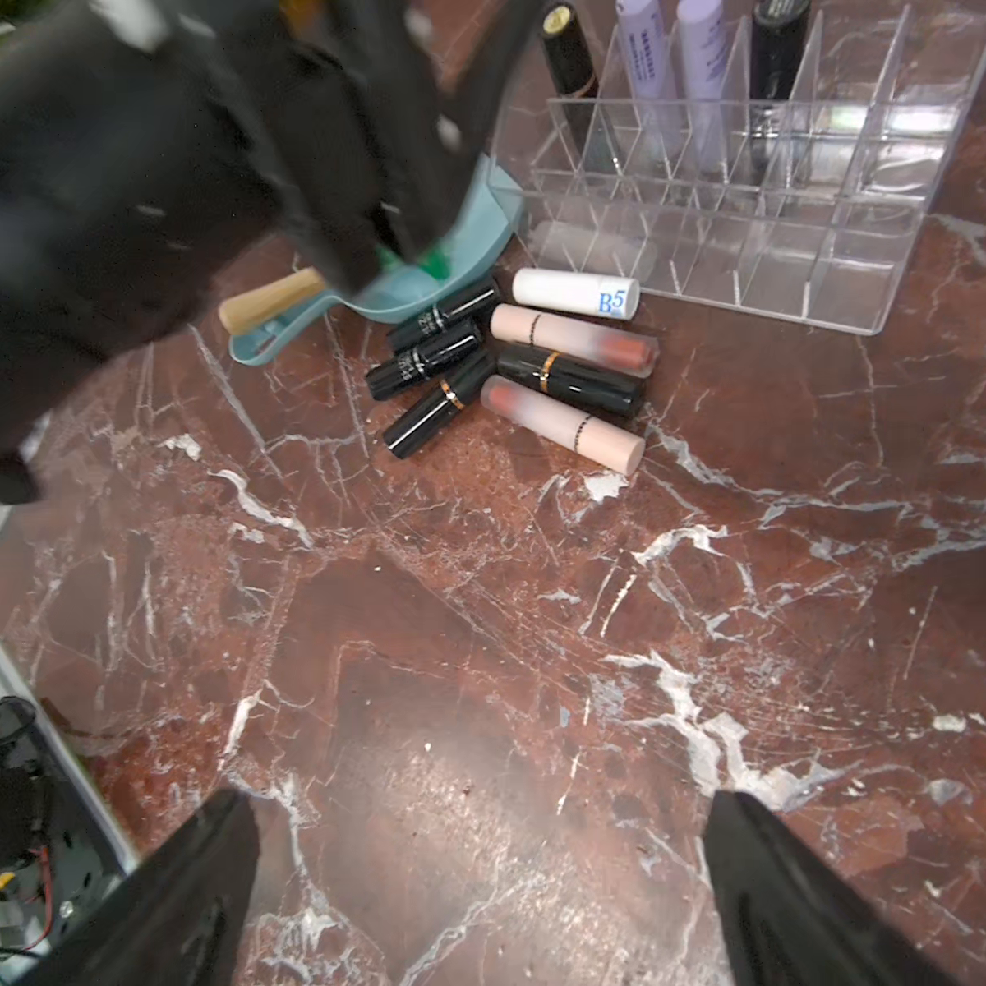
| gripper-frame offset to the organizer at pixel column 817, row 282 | 15cm to the right, 6cm up, 21cm forward |
